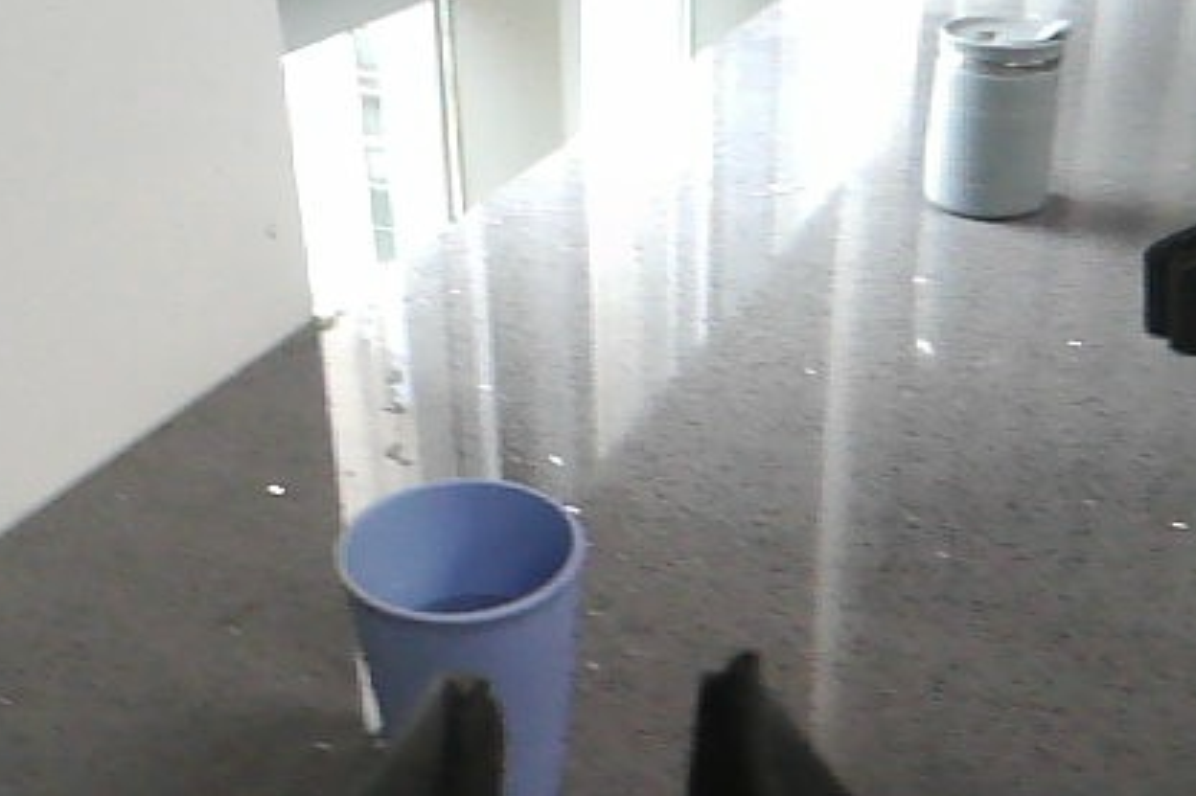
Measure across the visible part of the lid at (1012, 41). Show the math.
True size ~ 7.9 cm
Edge pixels: (944, 41), (1065, 41)
Size in pixels = 1065 - 944 = 121 px
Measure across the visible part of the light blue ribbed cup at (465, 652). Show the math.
True size ~ 7.0 cm
Edge pixels: (360, 642), (574, 663)
Size in pixels = sqrt((574 - 360)**2 + (663 - 642)**2) = 215 px
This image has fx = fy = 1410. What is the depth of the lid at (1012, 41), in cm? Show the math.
Distance = focal length * true size / size in pixels = 1410 * 7.9 / 121 = 92.1 cm
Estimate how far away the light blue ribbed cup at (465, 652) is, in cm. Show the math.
Distance = focal length * true size / size in pixels = 1410 * 7.0 / 215 = 45.9 cm
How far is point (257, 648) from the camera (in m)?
0.57
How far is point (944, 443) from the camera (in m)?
0.71
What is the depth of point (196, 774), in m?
0.51
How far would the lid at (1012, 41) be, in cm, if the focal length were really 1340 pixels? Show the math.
Distance = focal length * true size / size in pixels = 1340 * 7.9 / 121 = 87.5 cm
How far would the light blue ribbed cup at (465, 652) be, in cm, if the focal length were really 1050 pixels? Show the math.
Distance = focal length * true size / size in pixels = 1050 * 7.0 / 215 = 34.2 cm
